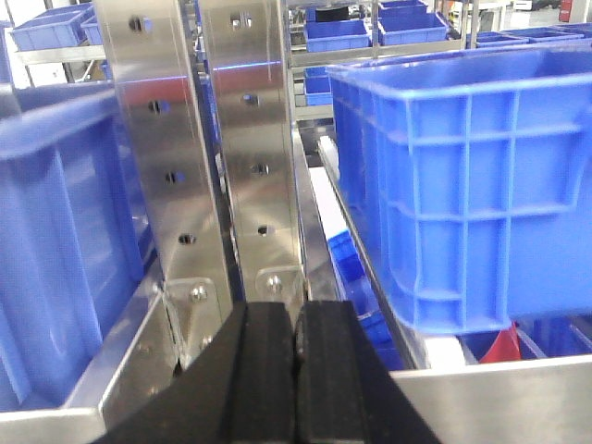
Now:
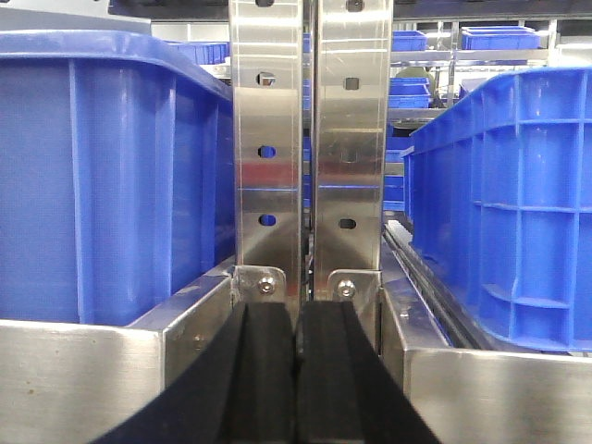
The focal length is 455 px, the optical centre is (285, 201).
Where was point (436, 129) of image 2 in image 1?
[346, 88]
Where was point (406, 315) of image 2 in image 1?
hidden
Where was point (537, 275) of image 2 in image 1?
[436, 270]
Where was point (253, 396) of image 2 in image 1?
on the gripper
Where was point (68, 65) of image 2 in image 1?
out of view
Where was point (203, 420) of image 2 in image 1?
on the gripper
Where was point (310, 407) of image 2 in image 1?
on the gripper
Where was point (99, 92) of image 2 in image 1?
out of view
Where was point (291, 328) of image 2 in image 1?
on the gripper
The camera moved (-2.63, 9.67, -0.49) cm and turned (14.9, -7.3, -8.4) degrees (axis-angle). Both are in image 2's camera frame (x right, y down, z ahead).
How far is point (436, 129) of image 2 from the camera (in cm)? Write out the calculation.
In image 1: (346, 88)
Lens distortion: small
With the camera's turn undone = (346, 88) rotated by (-14.9, 7.3, 8.4) degrees = (411, 221)
Shift in y = 221 - 129 = 92 px
Pixels from centre = 221 - 201 = 20 px
Depth = (focal length * move down - pixels from centre * move ahead) / shift = (455 * 9.67 - 20 * (-0.49)) / 92 = (4399.85 - (-9.8)) / 92 = 4409.65 / 92 = 47.9 cm
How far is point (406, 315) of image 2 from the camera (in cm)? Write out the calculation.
In image 1: hidden, so can't triangulate
Estimated depth ~ 25.6 cm
